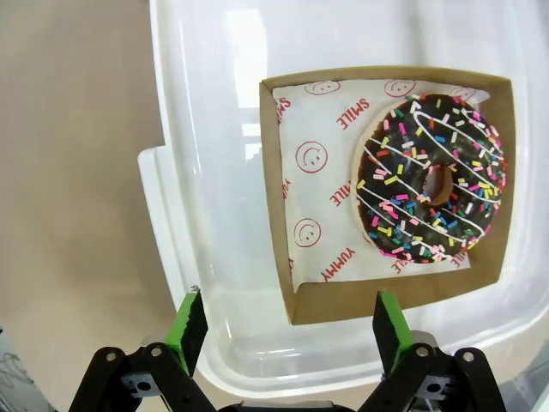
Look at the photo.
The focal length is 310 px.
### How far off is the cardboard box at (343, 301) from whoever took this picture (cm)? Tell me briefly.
Relative to the camera, the cardboard box at (343, 301) sits at a depth of 18.8 centimetres.

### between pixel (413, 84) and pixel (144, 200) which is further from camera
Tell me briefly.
As for pixel (413, 84) and pixel (144, 200), the farther away is pixel (144, 200).

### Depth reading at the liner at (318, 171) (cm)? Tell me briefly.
The liner at (318, 171) sits 17.5 centimetres from the camera.

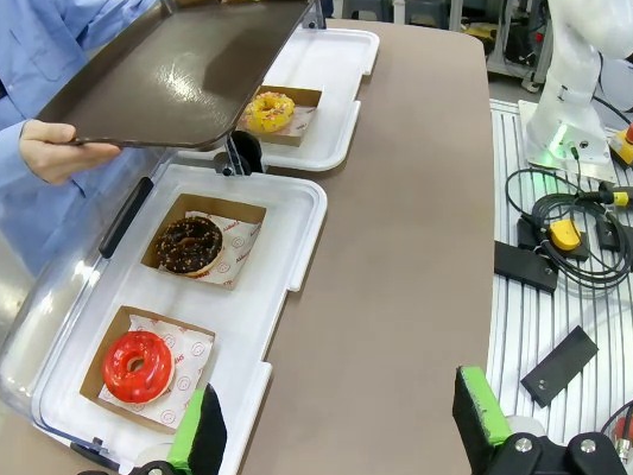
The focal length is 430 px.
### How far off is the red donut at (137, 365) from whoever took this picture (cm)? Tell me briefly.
Relative to the camera, the red donut at (137, 365) sits at a depth of 46.7 centimetres.

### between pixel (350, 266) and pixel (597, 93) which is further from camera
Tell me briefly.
As for pixel (350, 266) and pixel (597, 93), the farther away is pixel (597, 93).

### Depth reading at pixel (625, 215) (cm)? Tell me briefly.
Pixel (625, 215) sits 75.4 centimetres from the camera.

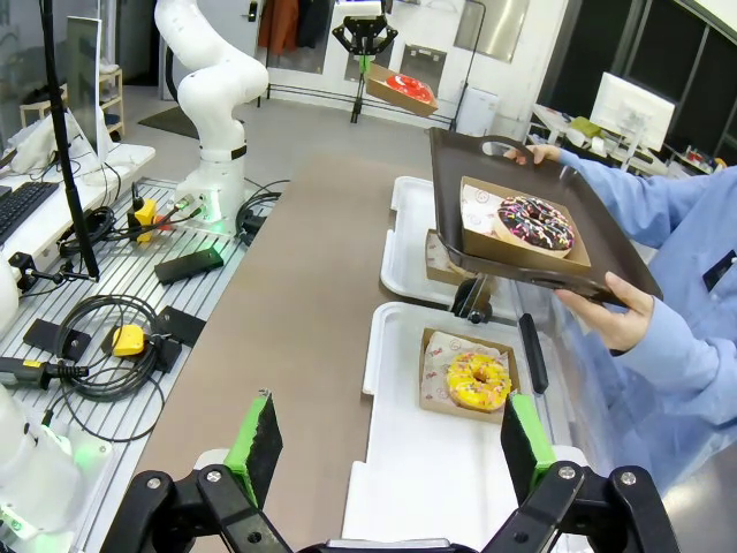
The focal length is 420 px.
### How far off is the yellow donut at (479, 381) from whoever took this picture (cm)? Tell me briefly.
Relative to the camera, the yellow donut at (479, 381) sits at a depth of 55.3 centimetres.

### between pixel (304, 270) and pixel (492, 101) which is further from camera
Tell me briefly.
As for pixel (304, 270) and pixel (492, 101), the farther away is pixel (492, 101).

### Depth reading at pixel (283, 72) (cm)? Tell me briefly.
Pixel (283, 72) sits 395.0 centimetres from the camera.

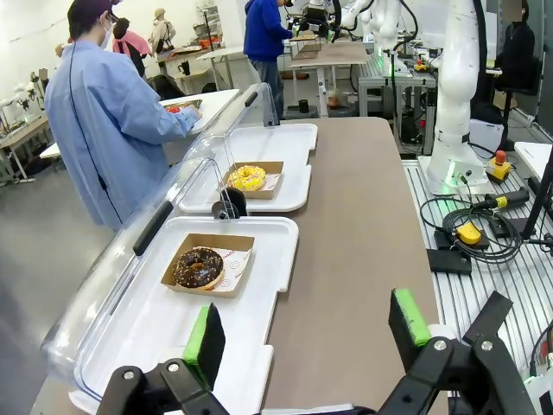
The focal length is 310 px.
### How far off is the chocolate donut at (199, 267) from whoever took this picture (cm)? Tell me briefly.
Relative to the camera, the chocolate donut at (199, 267) sits at a depth of 53.3 centimetres.

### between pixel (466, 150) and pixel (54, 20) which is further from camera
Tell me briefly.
As for pixel (466, 150) and pixel (54, 20), the farther away is pixel (54, 20).

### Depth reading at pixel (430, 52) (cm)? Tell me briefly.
Pixel (430, 52) sits 223.7 centimetres from the camera.

